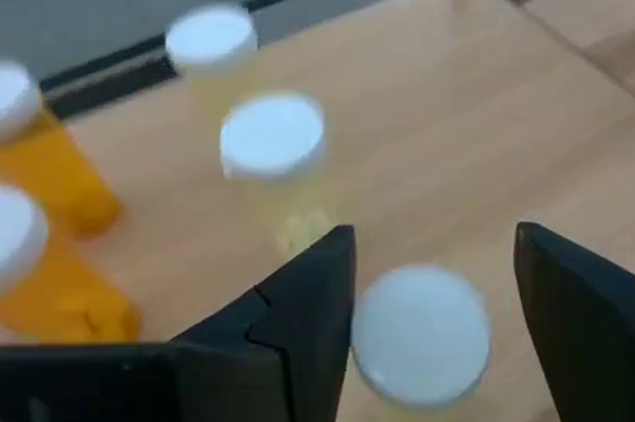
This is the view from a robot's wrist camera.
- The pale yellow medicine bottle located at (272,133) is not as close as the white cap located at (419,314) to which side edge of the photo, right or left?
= right
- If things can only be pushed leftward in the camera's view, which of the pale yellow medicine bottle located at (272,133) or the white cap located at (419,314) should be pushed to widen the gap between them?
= the pale yellow medicine bottle
